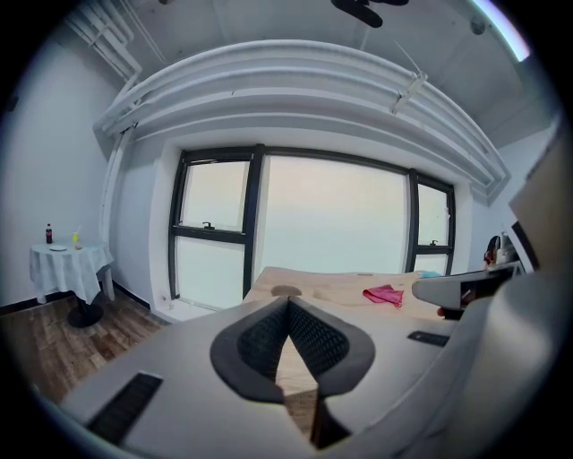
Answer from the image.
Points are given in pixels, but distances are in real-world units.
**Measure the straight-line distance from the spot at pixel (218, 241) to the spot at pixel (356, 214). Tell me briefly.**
Approximately 1311 mm.

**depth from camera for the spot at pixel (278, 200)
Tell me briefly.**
1209 mm.

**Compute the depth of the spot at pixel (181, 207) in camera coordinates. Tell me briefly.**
Estimated at 1215 mm.

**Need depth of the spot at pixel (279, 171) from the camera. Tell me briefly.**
1214 mm, roughly.

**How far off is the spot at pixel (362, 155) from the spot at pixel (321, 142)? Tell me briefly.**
Roughly 442 mm in a straight line.

